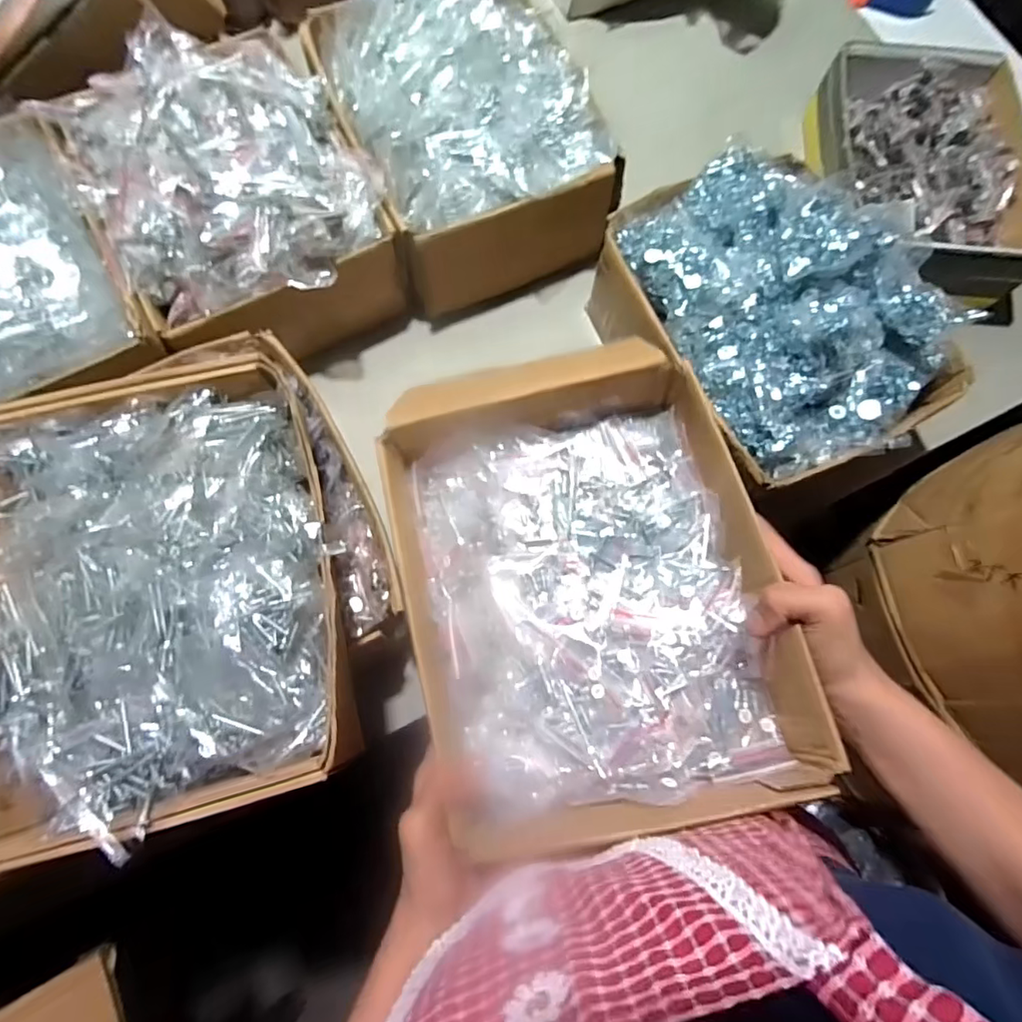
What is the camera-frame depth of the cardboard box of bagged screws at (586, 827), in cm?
42.8
